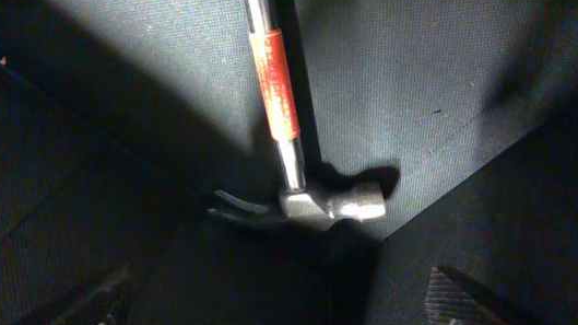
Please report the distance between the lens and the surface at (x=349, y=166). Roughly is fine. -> Maybe 6 in.
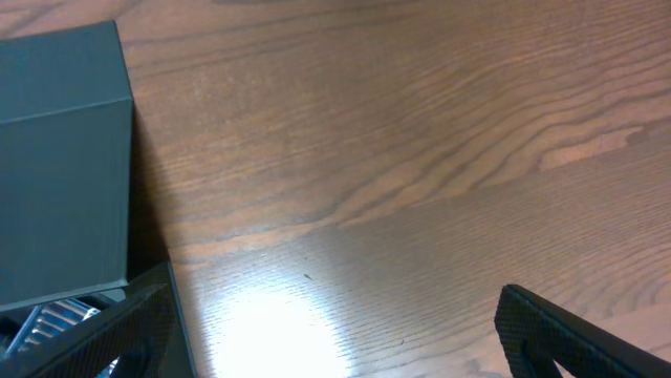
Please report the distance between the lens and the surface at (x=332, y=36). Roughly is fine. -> Maybe 14 in.
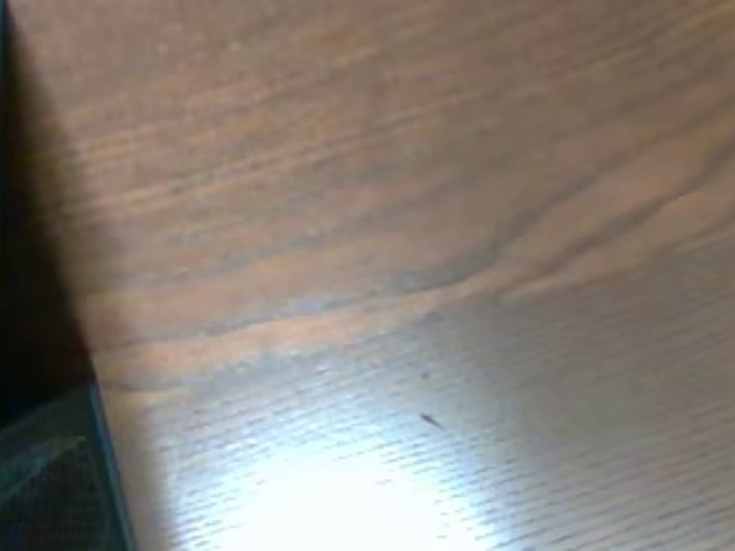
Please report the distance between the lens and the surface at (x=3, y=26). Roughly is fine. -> Maybe 14 in.
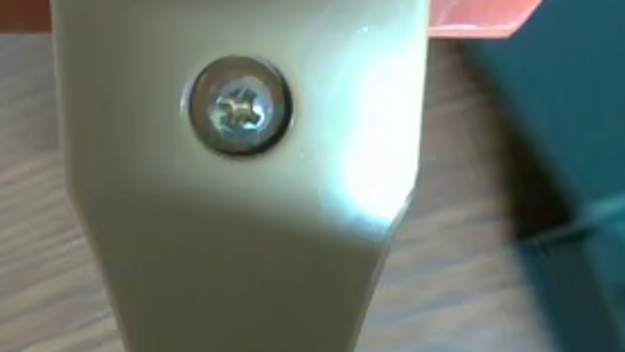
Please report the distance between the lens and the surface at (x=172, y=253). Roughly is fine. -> Maybe 3 in.
